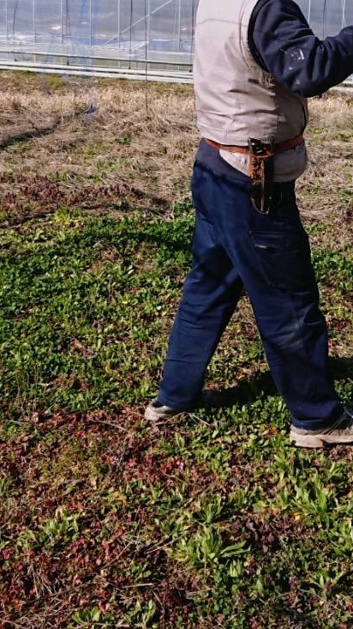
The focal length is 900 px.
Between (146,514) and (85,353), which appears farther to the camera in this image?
(85,353)

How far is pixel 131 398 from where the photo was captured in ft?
14.1

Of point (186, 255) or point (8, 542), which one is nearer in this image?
point (8, 542)

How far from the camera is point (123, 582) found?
126 inches

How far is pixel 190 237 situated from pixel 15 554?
134 inches

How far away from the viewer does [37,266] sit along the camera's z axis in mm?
5804

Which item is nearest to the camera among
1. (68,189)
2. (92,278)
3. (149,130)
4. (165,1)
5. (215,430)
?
(215,430)

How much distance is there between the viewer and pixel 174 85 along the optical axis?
51.1ft

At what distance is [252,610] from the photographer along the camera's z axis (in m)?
3.05

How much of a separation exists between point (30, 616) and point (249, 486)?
99 centimetres

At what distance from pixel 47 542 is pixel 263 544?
77 cm

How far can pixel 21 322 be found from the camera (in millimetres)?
5043

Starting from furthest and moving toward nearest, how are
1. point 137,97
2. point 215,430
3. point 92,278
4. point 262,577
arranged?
point 137,97
point 92,278
point 215,430
point 262,577

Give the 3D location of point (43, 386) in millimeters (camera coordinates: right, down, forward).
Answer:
(-627, 328, 4408)

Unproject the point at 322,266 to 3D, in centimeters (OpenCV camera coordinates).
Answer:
(94, -31, 576)

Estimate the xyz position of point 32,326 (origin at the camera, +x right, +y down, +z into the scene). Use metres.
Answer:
(-0.78, 0.05, 5.00)

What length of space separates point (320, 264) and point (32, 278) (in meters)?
1.82

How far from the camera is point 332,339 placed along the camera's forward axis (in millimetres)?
4807

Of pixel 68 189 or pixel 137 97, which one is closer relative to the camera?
pixel 68 189

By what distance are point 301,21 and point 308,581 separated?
6.34 ft

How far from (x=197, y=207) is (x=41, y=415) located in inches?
48.0

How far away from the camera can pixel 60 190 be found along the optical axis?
7542 millimetres

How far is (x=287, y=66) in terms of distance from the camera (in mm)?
3091
